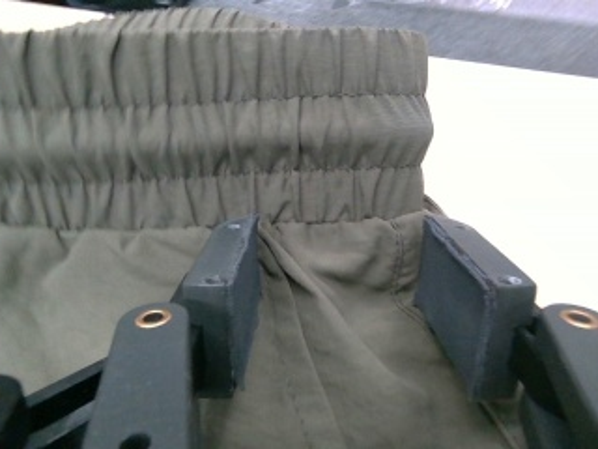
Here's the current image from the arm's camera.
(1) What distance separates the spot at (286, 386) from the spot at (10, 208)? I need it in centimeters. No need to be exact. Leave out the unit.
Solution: 10
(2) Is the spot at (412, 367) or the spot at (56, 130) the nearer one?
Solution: spot at (412, 367)
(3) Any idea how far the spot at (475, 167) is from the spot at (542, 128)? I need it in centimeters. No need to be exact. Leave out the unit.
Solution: 3
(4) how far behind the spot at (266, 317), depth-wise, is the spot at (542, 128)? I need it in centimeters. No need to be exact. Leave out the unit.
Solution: 3
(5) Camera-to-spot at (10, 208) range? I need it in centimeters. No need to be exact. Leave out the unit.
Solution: 13
